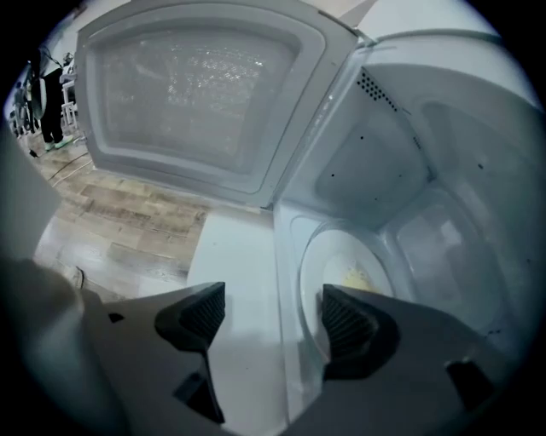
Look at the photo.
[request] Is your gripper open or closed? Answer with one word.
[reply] Open
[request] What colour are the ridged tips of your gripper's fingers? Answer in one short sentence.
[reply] The ridged fingertips are black.
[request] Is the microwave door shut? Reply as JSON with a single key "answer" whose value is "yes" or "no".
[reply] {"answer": "no"}
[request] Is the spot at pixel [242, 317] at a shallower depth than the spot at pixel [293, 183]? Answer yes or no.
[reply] yes
